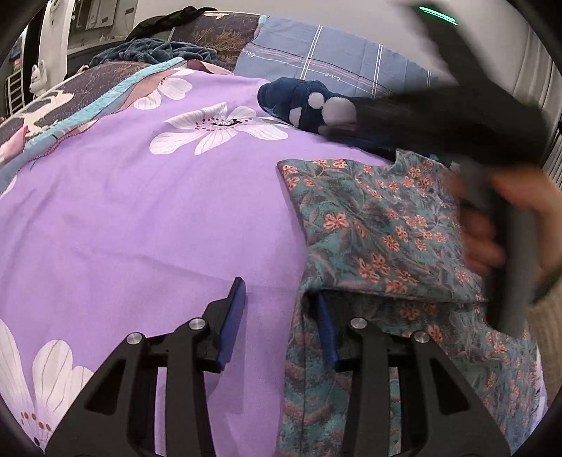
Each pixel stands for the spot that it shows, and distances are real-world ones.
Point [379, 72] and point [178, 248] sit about 107 cm from each other.
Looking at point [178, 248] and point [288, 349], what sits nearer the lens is point [288, 349].
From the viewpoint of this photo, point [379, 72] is 72 cm away.
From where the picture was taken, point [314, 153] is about 27 cm away.
